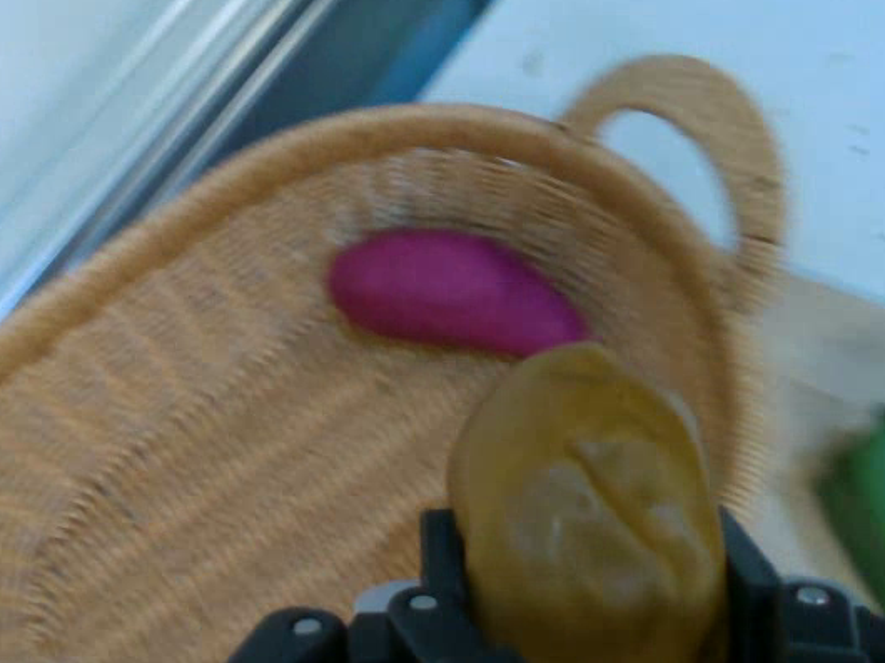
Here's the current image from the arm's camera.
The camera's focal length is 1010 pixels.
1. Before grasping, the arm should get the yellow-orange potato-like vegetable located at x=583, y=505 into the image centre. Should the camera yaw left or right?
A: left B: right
B
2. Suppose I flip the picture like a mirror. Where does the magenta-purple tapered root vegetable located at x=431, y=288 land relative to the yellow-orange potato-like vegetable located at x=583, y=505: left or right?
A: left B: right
B
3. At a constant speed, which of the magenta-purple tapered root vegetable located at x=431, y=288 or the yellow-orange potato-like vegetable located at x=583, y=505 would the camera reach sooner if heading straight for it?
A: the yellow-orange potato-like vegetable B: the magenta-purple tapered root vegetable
A
